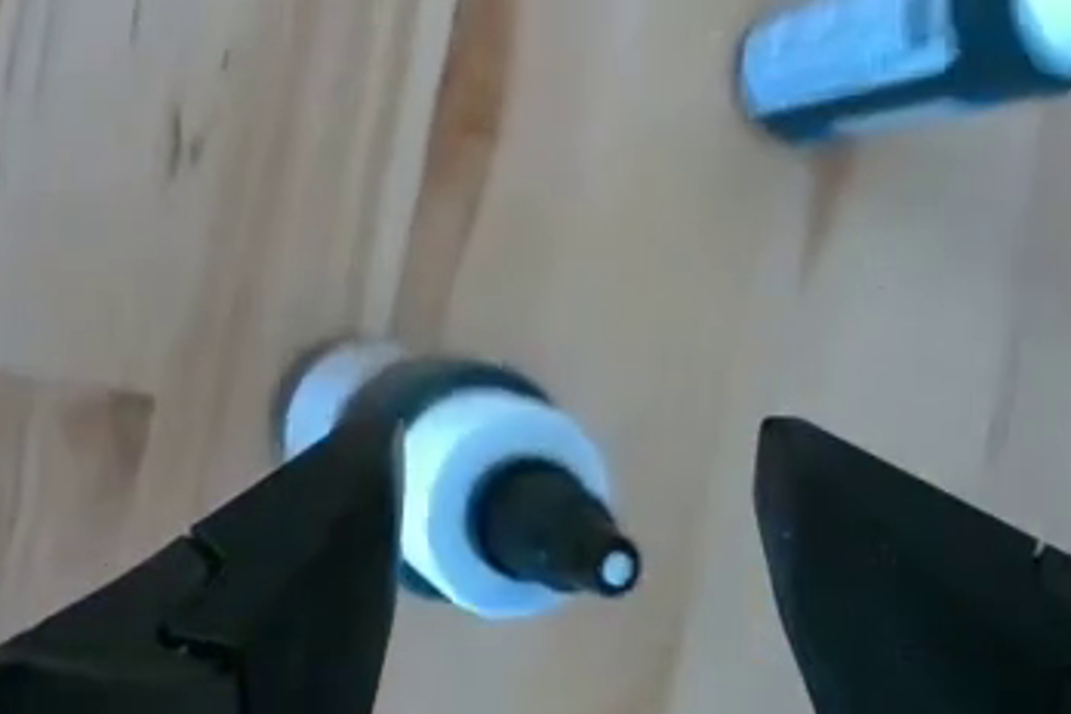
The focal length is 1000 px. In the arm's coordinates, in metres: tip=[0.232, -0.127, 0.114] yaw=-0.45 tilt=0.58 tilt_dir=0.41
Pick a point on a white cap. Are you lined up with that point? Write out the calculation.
White cap: at (447, 515)
Going straight down, the gripper lands at: (533, 452)
Offset right in the image ≈ -0.011 m
Offset up in the image ≈ -0.007 m
Image right, in the arm's axes = (cos(yaw), sin(yaw)) = (cos(-0.45), sin(-0.45)) = (0.900, -0.435)
Image up, in the arm's axes = (-sin(yaw), cos(yaw)) = (0.435, 0.900)
Move = offset right × image right + offset up × image up = -0.011 × (0.900, -0.435) + (-0.007) × (0.435, 0.900) = (-0.013, -0.002) m
New position = tip + move = (0.232, -0.127) + (-0.013, -0.002) = (0.219, -0.129) m
Distance to move = √((-0.013)² + (-0.002)²) = 0.013 m
Lined up (within 0.02 m)? 0.013 < 0.02, so yes
